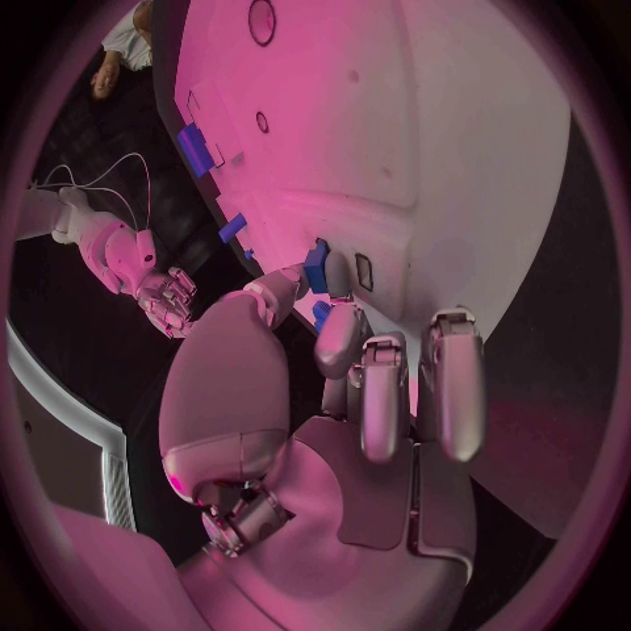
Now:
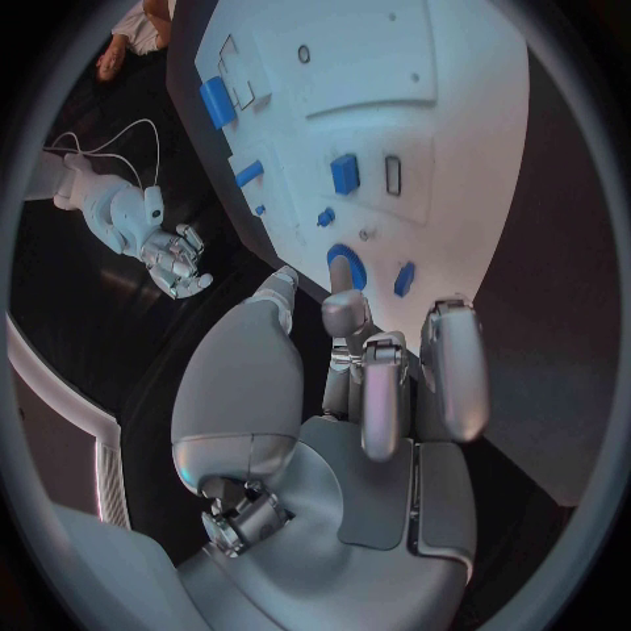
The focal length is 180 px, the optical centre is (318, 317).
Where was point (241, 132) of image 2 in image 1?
[224, 178]
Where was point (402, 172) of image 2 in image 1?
[374, 273]
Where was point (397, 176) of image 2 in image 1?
[368, 275]
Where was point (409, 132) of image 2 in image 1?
[380, 234]
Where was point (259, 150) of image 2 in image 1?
[241, 202]
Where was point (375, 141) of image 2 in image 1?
[344, 235]
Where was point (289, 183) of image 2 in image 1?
[273, 237]
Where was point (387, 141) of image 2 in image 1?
[356, 239]
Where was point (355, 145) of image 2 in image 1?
[325, 232]
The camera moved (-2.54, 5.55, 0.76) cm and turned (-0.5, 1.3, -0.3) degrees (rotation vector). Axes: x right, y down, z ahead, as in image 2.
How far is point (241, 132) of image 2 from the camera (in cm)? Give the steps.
Same point in image 1: (224, 178)
Lens distortion: too large to triangulate
Depth ≈ 19.7 cm
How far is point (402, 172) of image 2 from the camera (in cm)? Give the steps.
Same point in image 1: (374, 273)
Lens distortion: too large to triangulate
Depth ≈ 9.8 cm
